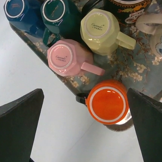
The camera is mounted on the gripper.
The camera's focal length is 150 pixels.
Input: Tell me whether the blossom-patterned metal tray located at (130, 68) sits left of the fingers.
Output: No
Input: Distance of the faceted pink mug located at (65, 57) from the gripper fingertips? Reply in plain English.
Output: The faceted pink mug located at (65, 57) sits 5.6 in from the gripper's fingertips.
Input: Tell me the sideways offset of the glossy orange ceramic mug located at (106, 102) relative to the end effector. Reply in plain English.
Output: The sideways correction needed to align the end effector with the glossy orange ceramic mug located at (106, 102) is 1.6 in right.
